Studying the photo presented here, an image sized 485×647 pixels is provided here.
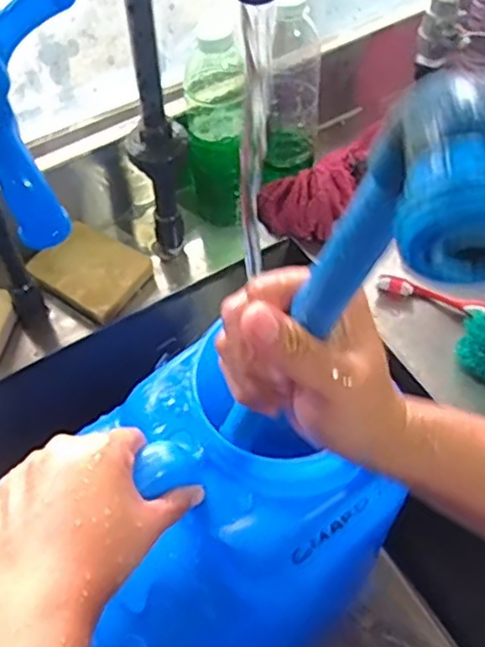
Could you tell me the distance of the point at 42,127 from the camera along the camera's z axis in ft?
2.339

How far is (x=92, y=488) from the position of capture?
1.124 feet

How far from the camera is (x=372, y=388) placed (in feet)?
0.988

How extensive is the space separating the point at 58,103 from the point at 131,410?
0.400 m

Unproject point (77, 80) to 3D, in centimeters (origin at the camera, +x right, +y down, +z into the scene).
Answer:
(-17.8, -26.2, 70.2)

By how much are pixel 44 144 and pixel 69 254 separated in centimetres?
16.5

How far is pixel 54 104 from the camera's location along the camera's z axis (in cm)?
70.3

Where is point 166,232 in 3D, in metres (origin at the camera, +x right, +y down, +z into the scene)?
(-0.073, -0.087, 0.643)

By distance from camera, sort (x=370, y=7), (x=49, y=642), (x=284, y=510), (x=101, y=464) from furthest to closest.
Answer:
(x=370, y=7)
(x=284, y=510)
(x=101, y=464)
(x=49, y=642)

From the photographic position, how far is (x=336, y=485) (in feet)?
1.330

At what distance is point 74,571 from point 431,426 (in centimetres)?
18.1

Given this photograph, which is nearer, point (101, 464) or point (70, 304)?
point (101, 464)

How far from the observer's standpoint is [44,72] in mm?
676

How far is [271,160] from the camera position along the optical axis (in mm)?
684

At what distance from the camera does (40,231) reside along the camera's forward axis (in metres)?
0.260

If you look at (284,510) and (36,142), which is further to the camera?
(36,142)

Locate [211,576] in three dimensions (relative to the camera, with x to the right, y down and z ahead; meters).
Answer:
(-0.020, 0.152, 0.423)

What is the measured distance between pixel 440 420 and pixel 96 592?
0.595ft

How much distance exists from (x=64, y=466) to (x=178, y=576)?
115 mm

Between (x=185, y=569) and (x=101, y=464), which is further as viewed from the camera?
(x=185, y=569)

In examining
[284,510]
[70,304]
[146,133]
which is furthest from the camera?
[70,304]

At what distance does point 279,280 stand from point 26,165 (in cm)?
11.8

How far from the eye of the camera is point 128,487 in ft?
1.176
